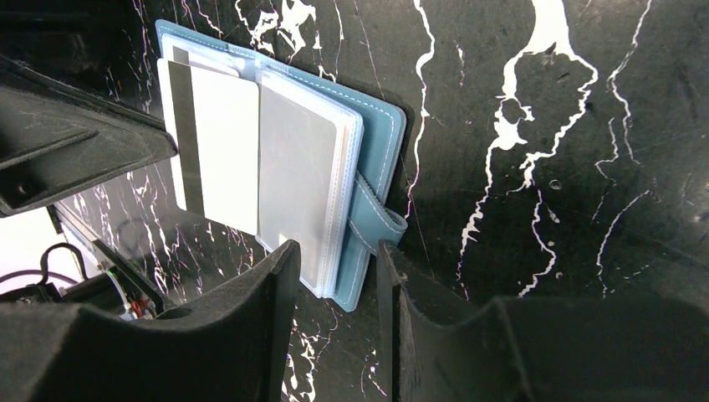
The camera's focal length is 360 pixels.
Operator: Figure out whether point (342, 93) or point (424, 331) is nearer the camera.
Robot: point (424, 331)
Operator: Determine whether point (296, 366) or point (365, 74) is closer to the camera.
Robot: point (365, 74)
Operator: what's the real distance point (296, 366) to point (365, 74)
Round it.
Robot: 0.21 metres
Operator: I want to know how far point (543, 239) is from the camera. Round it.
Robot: 0.12 metres
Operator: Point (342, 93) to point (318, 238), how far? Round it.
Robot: 0.06 metres
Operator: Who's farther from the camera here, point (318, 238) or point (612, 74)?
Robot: point (318, 238)
